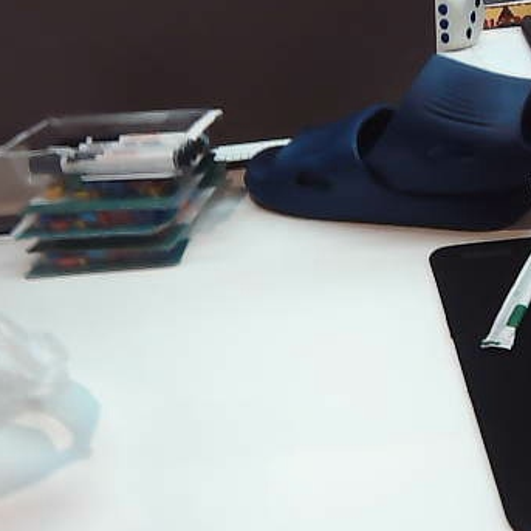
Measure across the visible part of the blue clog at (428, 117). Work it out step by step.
Actual size ≈ 13.2 cm
Endpoints: (422, 226), (433, 54)
Size in the image = √((433 − 422)² + (226 − 54)²) = 172 px
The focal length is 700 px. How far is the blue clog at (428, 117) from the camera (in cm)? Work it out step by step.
Distance from the camera = focal length × actual size / size in the image = 700 × 13.2 / 172 = 53.7 cm
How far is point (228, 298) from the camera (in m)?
0.520
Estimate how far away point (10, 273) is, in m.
0.594
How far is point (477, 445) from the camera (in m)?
0.362
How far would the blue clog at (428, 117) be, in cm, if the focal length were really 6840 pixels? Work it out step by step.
Distance from the camera = focal length × actual size / size in the image = 6840 × 13.2 / 172 = 524.9 cm
